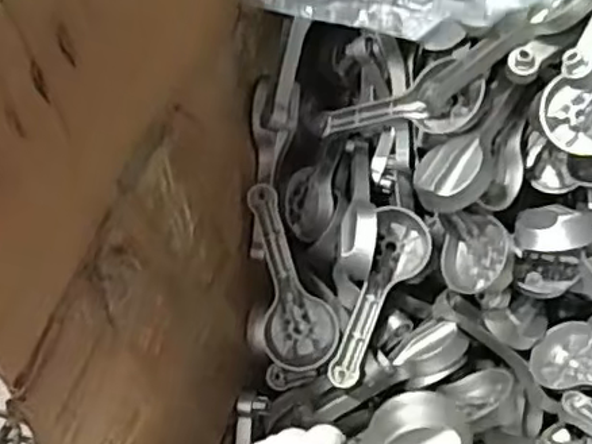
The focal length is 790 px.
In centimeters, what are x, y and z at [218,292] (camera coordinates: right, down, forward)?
(-5.5, 5.0, 56.2)

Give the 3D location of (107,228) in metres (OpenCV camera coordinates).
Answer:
(-0.102, 0.004, 0.430)

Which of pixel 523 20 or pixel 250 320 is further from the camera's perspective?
pixel 250 320

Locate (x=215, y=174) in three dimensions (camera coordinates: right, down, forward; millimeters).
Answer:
(-55, -32, 546)

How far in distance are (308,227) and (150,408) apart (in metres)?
0.207

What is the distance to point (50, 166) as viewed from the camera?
0.370 m

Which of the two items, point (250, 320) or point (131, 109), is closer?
point (131, 109)

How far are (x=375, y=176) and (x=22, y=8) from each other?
356 mm

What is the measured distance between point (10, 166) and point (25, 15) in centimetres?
6.4

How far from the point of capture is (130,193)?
0.448 m

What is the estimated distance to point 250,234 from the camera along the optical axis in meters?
0.598

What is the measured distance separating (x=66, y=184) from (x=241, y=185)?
20.6cm

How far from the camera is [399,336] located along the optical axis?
59.5 centimetres

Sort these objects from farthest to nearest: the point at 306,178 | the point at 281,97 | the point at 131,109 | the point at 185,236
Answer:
the point at 306,178
the point at 281,97
the point at 185,236
the point at 131,109

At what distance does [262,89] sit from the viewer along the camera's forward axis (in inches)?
22.89

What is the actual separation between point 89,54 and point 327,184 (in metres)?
0.289

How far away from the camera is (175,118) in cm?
48.3

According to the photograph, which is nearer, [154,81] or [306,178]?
[154,81]

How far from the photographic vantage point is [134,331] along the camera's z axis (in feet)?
1.515

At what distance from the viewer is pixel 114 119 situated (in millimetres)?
420

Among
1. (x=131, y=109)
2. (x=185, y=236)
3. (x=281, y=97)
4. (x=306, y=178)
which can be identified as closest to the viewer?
(x=131, y=109)

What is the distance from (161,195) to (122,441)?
0.478 ft

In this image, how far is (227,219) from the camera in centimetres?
56.4
